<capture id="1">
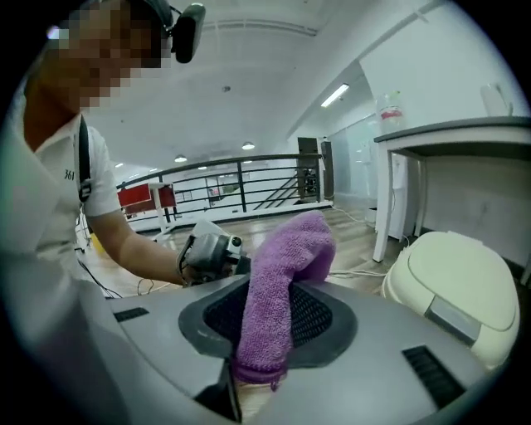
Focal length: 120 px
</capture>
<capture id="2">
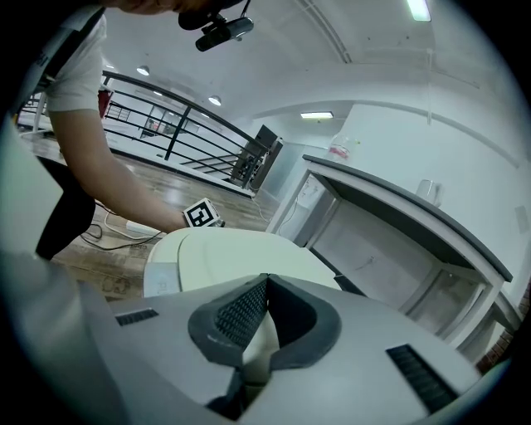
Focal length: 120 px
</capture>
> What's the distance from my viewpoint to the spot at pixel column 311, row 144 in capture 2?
Roughly 152.4 inches
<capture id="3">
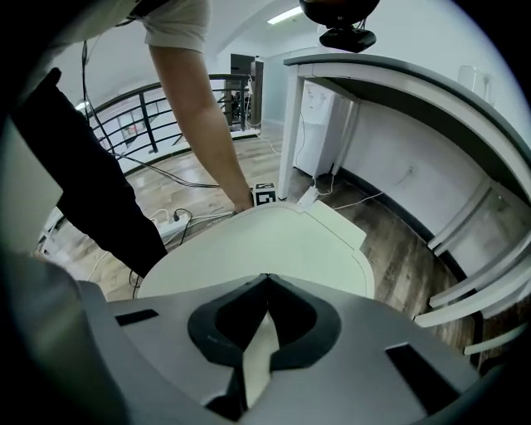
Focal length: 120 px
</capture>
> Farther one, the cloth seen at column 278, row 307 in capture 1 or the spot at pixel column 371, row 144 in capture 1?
The spot at pixel column 371, row 144 in capture 1
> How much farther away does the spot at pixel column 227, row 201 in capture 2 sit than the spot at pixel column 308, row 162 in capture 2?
Roughly 36.5 inches
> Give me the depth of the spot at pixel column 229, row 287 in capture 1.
Roughly 3.0 inches
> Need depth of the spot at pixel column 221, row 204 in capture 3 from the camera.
Roughly 31.1 inches
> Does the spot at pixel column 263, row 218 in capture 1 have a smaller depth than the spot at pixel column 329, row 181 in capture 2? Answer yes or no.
No
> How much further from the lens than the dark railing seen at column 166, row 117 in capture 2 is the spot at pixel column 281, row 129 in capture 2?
Roughly 125.7 inches
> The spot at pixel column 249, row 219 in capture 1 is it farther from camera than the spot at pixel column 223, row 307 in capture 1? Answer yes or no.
Yes
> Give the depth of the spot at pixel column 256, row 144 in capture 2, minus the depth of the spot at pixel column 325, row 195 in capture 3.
47.3 inches
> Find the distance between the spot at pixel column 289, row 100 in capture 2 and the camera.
Roughly 85.3 inches
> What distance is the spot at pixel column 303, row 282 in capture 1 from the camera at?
Roughly 3.4 inches
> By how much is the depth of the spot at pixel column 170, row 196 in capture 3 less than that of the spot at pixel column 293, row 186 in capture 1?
92.3 inches
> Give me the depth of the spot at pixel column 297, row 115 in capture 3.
Roughly 18.7 inches
